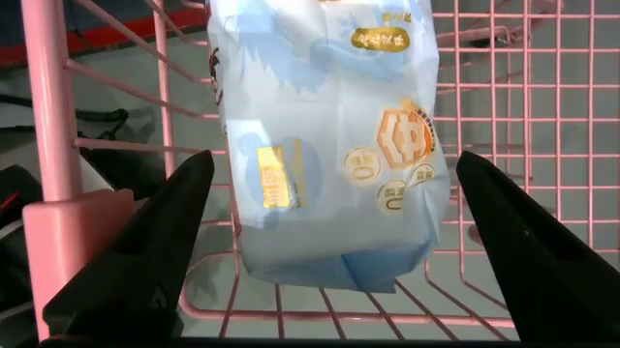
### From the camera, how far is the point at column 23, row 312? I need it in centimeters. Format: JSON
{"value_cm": 67}

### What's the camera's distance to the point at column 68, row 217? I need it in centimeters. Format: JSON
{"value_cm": 9}

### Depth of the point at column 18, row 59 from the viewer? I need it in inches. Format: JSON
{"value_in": 30}

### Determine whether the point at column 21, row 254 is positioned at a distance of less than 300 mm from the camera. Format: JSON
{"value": false}

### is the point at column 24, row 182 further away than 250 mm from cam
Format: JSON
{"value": true}

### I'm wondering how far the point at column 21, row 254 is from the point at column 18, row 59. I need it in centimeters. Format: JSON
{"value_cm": 48}

